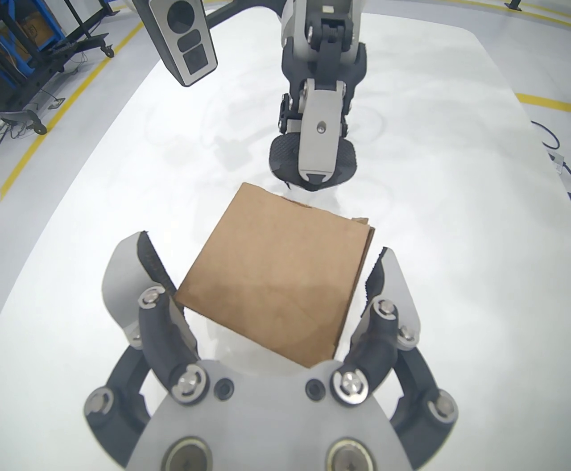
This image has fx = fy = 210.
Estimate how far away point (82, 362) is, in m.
0.16
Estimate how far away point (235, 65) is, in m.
0.33
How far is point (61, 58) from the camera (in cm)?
152.0
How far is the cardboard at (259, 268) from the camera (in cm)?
10.6
